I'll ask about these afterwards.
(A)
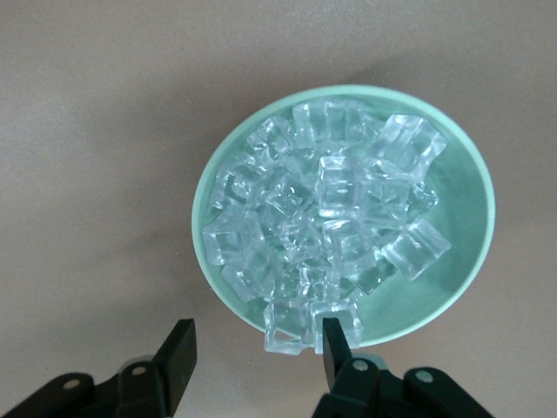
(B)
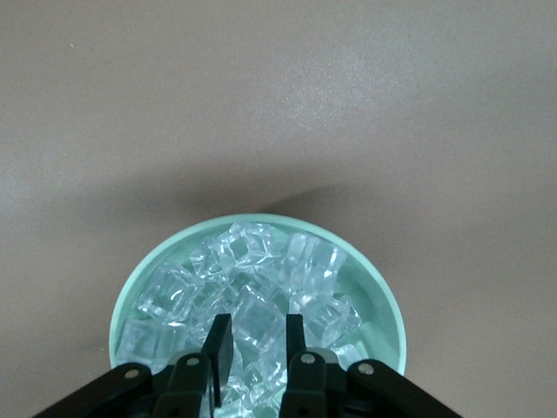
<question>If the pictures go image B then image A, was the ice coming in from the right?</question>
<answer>no</answer>
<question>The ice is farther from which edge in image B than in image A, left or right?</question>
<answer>right</answer>
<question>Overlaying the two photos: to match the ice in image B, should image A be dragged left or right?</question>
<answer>left</answer>
